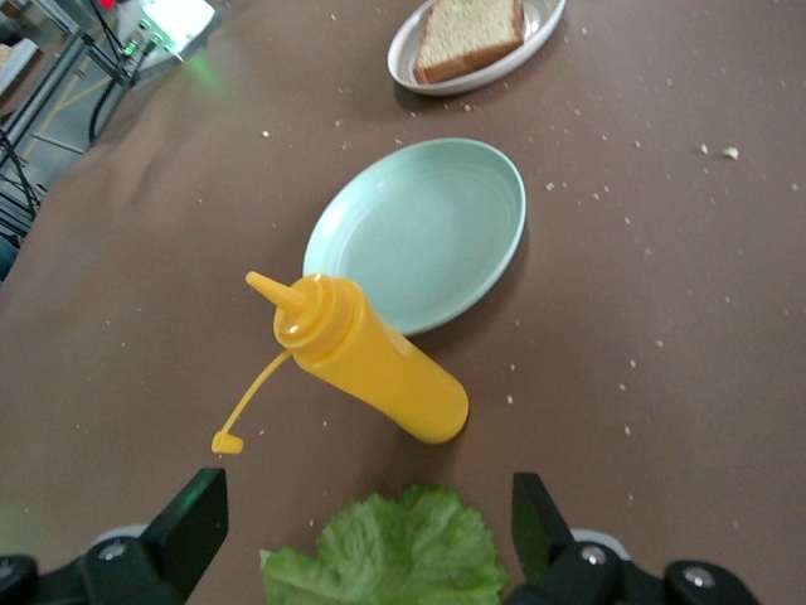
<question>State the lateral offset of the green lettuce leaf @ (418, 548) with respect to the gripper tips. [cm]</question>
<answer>Right 1.9 centimeters.</answer>
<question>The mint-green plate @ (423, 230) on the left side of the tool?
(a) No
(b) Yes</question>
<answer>a</answer>
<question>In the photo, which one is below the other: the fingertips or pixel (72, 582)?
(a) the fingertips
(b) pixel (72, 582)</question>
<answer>b</answer>
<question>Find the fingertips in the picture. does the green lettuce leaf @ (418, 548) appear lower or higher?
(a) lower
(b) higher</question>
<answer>a</answer>
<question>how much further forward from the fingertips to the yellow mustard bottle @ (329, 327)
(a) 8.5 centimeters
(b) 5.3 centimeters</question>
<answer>b</answer>
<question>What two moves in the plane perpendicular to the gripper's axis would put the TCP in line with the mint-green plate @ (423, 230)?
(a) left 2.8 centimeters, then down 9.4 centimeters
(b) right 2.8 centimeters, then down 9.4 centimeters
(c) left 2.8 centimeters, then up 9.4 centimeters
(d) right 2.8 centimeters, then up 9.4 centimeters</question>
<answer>d</answer>
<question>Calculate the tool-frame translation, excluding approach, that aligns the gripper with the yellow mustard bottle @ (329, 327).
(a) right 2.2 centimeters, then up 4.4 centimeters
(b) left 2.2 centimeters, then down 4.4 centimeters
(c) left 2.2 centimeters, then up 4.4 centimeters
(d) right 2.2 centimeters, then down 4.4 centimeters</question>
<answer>c</answer>
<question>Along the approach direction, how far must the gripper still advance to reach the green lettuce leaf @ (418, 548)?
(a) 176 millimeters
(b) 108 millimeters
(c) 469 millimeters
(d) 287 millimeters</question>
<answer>b</answer>
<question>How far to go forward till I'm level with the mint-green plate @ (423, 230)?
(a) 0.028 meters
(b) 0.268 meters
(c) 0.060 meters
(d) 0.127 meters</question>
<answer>b</answer>
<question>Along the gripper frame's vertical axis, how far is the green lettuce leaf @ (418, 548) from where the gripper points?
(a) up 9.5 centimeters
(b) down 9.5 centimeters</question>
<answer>b</answer>
